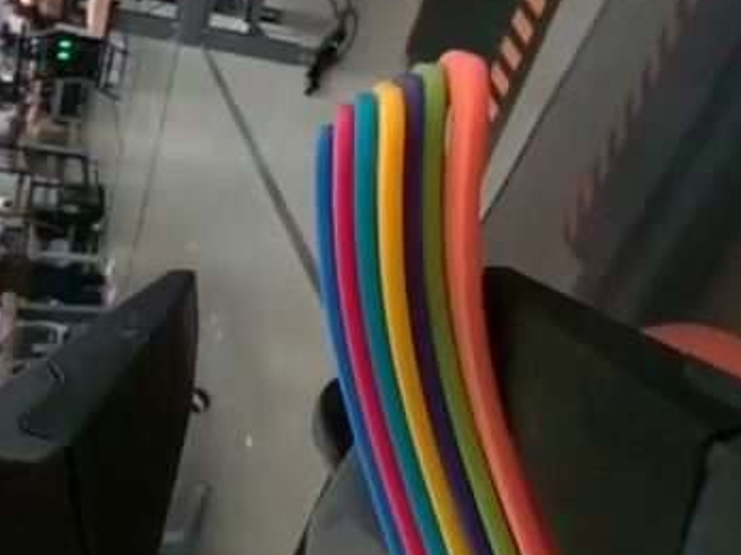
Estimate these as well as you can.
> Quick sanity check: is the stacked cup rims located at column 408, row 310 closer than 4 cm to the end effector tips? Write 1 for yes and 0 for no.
1
